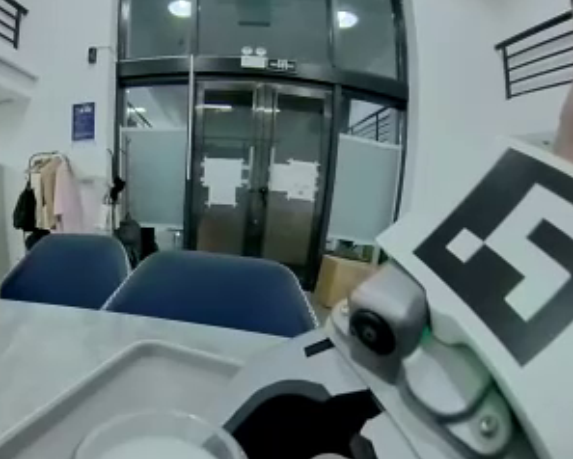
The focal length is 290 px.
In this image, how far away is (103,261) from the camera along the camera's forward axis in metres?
0.686

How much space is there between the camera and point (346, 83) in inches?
153.12

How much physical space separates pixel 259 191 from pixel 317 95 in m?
1.389

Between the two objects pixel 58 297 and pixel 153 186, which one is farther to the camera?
pixel 153 186

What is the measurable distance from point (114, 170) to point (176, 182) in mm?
767

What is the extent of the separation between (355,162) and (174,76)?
2.409 m

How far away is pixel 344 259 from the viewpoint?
373.7cm

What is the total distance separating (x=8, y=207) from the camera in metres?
2.779

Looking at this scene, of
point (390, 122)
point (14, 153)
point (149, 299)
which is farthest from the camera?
point (390, 122)

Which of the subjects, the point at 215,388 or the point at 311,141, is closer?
the point at 215,388

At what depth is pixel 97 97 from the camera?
3.021 meters

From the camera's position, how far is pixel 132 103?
3.422 m

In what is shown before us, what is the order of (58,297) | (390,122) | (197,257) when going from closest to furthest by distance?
(197,257), (58,297), (390,122)

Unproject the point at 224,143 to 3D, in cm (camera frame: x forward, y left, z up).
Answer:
(368.1, 69.0, 106.1)

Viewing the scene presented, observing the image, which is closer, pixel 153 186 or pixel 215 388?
pixel 215 388

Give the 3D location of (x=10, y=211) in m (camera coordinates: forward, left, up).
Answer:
(2.790, 3.443, 0.539)

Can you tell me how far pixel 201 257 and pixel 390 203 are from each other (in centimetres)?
395.0

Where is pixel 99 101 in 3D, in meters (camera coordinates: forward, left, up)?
(3.030, 1.979, 1.668)

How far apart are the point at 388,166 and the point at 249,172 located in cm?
177.2

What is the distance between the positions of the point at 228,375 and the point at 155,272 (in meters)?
0.324

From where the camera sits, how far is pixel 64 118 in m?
2.931

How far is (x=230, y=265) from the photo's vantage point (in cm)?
54.2

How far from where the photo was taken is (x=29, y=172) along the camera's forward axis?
2.481m
